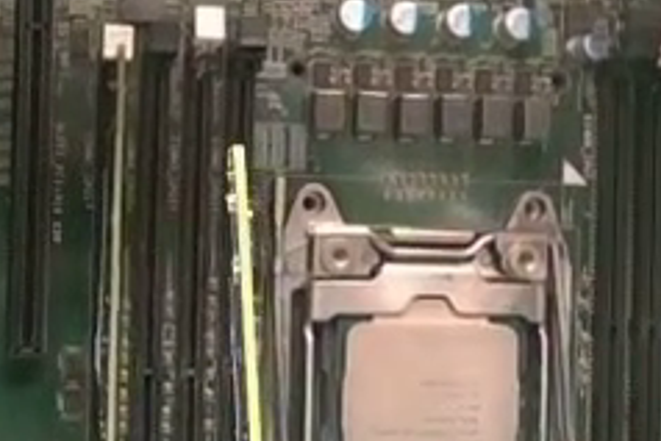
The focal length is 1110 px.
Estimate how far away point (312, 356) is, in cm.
26.5
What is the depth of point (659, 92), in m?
0.274
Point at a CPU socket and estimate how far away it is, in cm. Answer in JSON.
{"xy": [423, 336], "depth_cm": 26.3}
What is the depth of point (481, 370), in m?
0.264
